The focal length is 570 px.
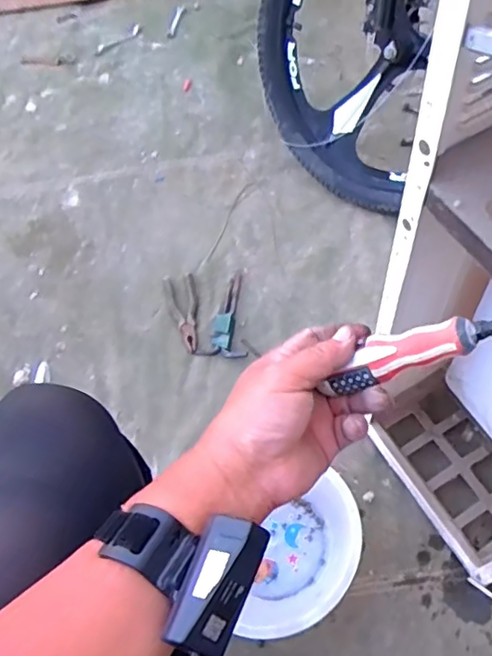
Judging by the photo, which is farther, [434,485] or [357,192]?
[357,192]

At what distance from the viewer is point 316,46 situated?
1363 millimetres

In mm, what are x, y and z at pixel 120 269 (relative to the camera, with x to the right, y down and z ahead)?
(-242, -111, 1157)

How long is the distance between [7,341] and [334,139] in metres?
0.723

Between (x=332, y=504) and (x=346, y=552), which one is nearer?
(x=346, y=552)

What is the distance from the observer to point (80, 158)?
4.294 feet

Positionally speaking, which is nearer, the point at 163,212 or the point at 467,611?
the point at 467,611

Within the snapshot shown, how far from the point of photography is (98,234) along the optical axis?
120.9cm

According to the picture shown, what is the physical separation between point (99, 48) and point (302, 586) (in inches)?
51.13

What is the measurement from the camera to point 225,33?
4.596ft

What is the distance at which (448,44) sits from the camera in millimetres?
338

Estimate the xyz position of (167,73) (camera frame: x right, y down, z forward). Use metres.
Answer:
(-0.175, -0.580, 1.380)

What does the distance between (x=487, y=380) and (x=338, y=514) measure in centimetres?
28.5

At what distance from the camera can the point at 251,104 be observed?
1.290 metres

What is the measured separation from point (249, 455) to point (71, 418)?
0.210m

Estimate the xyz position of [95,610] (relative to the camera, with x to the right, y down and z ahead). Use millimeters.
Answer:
(-80, 152, 303)

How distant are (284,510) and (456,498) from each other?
25.9 cm

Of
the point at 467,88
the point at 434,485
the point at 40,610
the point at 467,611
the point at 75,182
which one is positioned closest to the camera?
the point at 40,610

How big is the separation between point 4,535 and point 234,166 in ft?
3.059

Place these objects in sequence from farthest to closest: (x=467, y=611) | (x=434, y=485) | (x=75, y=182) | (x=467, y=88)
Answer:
(x=75, y=182)
(x=434, y=485)
(x=467, y=611)
(x=467, y=88)

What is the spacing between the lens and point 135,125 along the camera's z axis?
1.308 metres

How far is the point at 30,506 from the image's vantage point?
1.593ft

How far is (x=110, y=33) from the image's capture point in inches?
58.22
